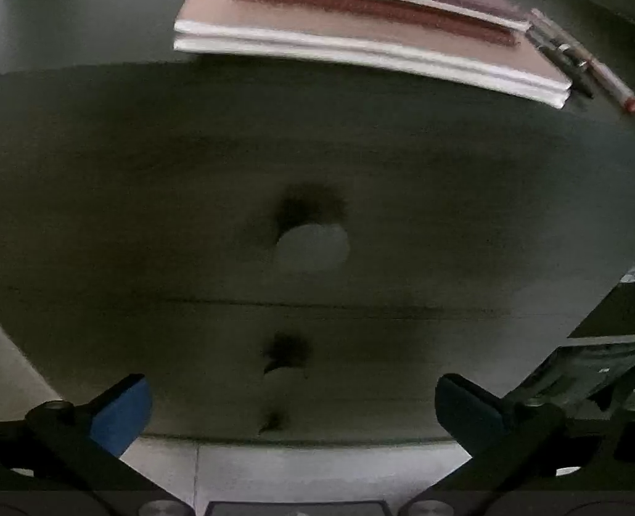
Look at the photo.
Locate the red-tipped pen with one point.
[609, 85]

Tell me which of the spot at [361, 66] and the spot at [530, 227] is more distant from the lens.
spot at [530, 227]

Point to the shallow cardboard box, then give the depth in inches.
can't see any shallow cardboard box

Does the photo show a round grey knob? Reply YES or NO.
YES

What's the distance from my viewpoint to the spot at [431, 377]? (in inches) Just the number.
18.2

